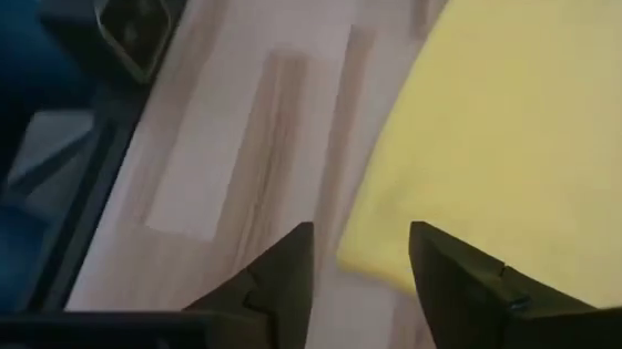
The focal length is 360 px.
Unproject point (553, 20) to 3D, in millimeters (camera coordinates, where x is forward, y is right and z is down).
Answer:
(205, 145, -92)

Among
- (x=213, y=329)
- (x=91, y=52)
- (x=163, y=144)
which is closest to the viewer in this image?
(x=213, y=329)

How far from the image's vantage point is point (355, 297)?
161mm

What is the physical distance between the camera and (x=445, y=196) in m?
0.174

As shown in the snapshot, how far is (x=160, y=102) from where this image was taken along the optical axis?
0.190 m

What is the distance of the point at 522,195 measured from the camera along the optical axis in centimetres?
17.4

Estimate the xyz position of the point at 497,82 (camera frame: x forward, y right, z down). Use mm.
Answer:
(193, 103, -51)

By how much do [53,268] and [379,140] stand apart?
16.2cm

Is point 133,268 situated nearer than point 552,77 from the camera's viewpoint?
Yes

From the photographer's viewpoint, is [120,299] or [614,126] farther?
[614,126]

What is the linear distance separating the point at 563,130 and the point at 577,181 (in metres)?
0.028

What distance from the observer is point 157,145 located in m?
0.183

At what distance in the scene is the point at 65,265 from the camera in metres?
0.166

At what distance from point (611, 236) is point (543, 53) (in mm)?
105

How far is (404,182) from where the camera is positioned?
0.579ft

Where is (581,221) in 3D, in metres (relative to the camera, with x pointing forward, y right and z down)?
(0.169, 0.133, 0.023)

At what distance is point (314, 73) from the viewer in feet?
0.639

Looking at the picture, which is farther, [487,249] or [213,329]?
[487,249]

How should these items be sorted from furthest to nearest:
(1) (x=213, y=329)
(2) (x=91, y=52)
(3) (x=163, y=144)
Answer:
1. (3) (x=163, y=144)
2. (2) (x=91, y=52)
3. (1) (x=213, y=329)

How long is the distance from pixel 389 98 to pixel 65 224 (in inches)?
6.64

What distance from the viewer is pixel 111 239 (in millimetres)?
170

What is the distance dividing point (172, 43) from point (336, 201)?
0.412 ft

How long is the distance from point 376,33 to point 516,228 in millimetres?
128
